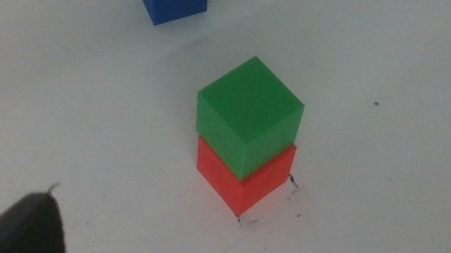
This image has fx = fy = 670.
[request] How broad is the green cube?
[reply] About 6.3cm.
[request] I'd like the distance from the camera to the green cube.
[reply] About 42.5cm.
